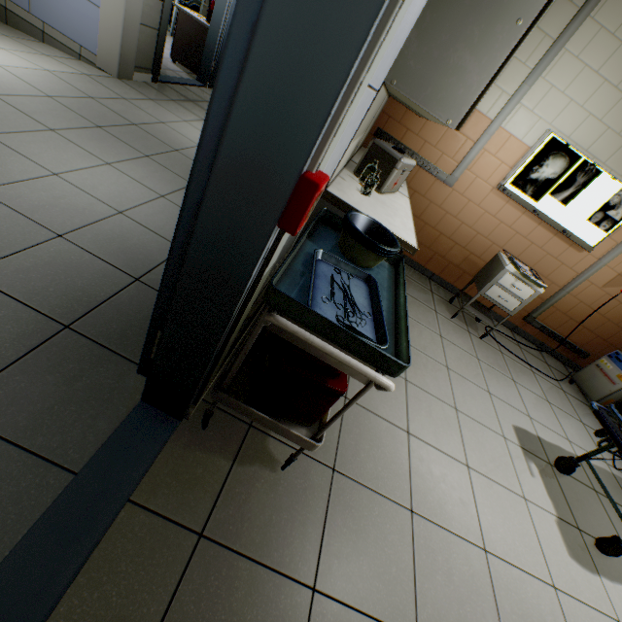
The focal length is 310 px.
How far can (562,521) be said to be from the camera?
7.31 feet

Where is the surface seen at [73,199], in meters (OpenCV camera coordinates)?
(-1.61, -0.75, 2.11)

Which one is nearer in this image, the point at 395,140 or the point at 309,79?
the point at 309,79

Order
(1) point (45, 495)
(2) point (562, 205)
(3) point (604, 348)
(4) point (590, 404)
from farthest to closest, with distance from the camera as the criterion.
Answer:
(3) point (604, 348)
(2) point (562, 205)
(4) point (590, 404)
(1) point (45, 495)

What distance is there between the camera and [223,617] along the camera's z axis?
1054mm

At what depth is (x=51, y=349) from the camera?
1385 mm

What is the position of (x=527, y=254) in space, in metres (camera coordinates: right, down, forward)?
(2.82, -0.74, 4.06)

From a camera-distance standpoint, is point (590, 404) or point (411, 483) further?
point (590, 404)

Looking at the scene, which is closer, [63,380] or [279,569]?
[279,569]

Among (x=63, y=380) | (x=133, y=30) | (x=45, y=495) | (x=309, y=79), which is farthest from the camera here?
(x=133, y=30)

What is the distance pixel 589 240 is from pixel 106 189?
5.08 m

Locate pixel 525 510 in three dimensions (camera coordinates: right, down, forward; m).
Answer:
(1.46, 1.36, 2.12)

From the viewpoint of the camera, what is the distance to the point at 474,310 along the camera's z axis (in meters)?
3.79

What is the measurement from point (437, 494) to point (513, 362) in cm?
268

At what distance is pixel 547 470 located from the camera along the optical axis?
8.46 feet

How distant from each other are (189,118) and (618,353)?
644 centimetres

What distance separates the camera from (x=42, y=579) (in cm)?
91

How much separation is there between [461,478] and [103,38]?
600 centimetres

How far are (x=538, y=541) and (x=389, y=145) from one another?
287 centimetres

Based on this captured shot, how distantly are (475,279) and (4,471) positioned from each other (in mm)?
4265

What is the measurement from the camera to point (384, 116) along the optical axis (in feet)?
11.8

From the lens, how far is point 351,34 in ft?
1.88

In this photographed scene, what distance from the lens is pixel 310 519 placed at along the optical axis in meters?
1.41
